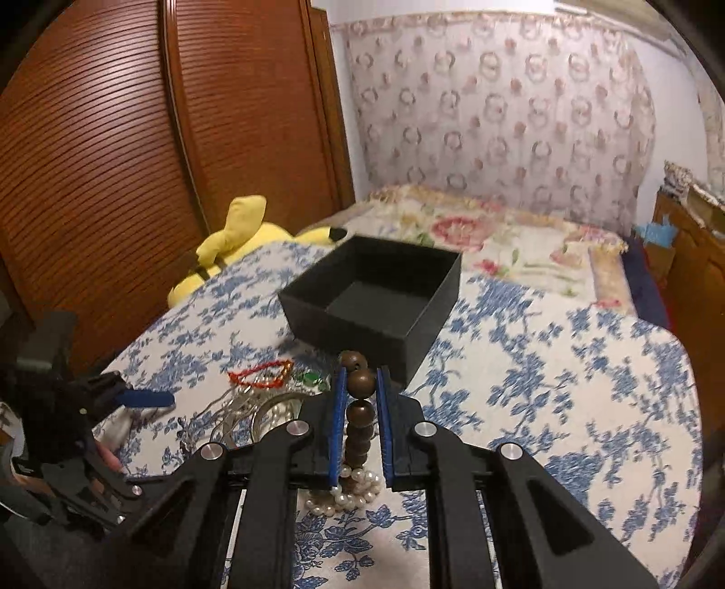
**Question:** distance the surface at (537, 240) and the surface at (319, 311)
**Answer:** Approx. 1.065 m.

**Question:** Is the surface at (541, 161) or the surface at (416, 160) the nearer one?
**Answer:** The surface at (541, 161).

**Question:** Let me know the depth of the surface at (537, 240).
**Answer:** Approx. 0.937 m.

**Question:** Which is nearer to the camera, would you say: the surface at (459, 275) or the surface at (136, 194)?
**Answer:** The surface at (459, 275).

**Question:** What is the distance between the camera and the surface at (524, 156)?
**Answer:** Approx. 1.482 m.

